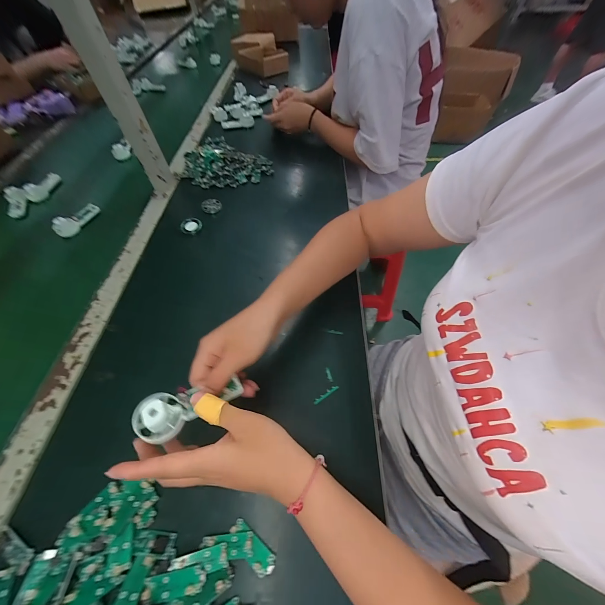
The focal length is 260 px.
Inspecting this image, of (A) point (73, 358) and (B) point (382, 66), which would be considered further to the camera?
(B) point (382, 66)

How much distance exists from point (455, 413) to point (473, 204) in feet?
0.588

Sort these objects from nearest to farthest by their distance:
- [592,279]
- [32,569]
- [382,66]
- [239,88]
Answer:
[592,279], [32,569], [382,66], [239,88]

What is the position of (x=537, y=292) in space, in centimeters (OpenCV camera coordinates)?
(15.7, -0.7, 17.1)

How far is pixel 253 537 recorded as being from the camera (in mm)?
255

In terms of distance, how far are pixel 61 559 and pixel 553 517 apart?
40.3cm

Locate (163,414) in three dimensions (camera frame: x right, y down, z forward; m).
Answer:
(-0.118, 0.095, 0.217)

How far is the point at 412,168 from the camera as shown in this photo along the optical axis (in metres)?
0.673

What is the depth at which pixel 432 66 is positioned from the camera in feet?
1.671

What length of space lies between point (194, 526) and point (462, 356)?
12.23 inches

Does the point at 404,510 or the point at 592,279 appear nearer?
the point at 592,279

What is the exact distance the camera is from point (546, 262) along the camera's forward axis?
0.168 m

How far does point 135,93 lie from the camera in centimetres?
94.7

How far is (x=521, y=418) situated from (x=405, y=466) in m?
0.264

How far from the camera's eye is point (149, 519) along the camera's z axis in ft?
0.864

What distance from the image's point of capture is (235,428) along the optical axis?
0.690 ft

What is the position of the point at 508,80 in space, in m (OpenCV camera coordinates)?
(1.331, -1.440, 1.653)

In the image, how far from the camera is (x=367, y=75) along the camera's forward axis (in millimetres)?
479

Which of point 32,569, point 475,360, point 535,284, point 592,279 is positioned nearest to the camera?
point 592,279

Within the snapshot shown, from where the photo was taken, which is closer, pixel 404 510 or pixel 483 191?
pixel 483 191

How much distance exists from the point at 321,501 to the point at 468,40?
2827 mm

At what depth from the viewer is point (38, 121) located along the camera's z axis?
77.8 cm

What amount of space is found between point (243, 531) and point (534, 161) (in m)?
0.407
